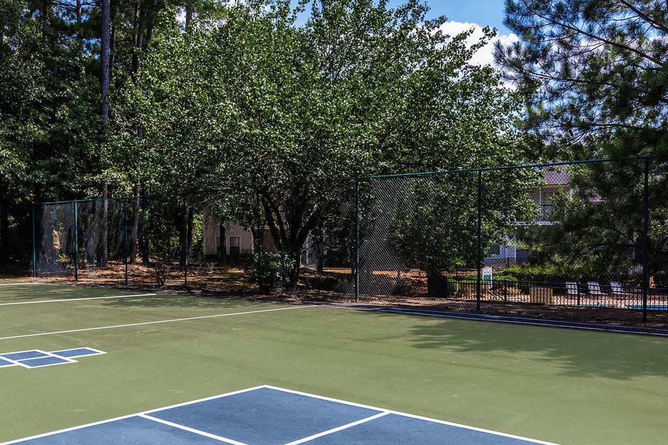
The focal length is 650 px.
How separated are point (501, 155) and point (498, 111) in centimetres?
176

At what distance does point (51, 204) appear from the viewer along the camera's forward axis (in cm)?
2144

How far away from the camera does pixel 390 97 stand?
17.2m

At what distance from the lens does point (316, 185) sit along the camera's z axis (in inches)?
607

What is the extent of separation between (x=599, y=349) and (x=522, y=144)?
7040 mm

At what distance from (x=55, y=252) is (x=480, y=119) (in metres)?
14.6

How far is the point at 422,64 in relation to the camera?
1960 centimetres

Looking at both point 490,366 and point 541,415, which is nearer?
point 541,415

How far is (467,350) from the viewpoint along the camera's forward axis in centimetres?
873

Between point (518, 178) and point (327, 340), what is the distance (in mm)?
10382

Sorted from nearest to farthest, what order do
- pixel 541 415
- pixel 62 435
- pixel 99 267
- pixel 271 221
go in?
pixel 62 435, pixel 541 415, pixel 271 221, pixel 99 267

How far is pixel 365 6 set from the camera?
1905 centimetres

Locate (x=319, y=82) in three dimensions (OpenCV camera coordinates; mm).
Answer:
(-434, -3562, 16942)

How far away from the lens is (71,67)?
26.8 meters

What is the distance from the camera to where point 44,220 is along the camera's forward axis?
22.2 meters

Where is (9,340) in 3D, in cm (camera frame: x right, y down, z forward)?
(-468, 169, 881)

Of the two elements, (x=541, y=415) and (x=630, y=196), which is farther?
(x=630, y=196)

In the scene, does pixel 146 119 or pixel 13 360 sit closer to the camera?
pixel 13 360

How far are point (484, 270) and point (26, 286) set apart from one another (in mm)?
16957

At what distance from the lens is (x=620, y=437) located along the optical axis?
193 inches

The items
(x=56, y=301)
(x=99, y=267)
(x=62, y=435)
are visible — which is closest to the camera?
(x=62, y=435)

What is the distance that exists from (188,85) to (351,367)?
12418 millimetres

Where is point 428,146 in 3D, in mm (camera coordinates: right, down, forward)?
(2506, -2015, 18176)
